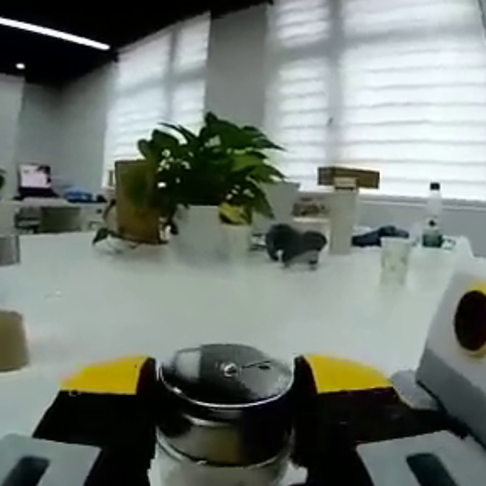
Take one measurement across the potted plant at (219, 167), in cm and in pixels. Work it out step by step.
Real size ~ 34.0 cm
Endpoints: (159, 215), (264, 133)
Size in the image = sqrt((264 - 159)**2 + (215 - 133)**2) = 133 px
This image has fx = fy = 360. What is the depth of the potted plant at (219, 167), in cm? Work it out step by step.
Depth = focal length * real size / size in the image = 360 * 34.0 / 133 = 92.0 cm
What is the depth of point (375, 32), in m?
2.141
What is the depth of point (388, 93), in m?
2.115
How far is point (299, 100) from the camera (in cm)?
253.1
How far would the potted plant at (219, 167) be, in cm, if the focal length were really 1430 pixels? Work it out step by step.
Depth = focal length * real size / size in the image = 1430 * 34.0 / 133 = 365.6 cm
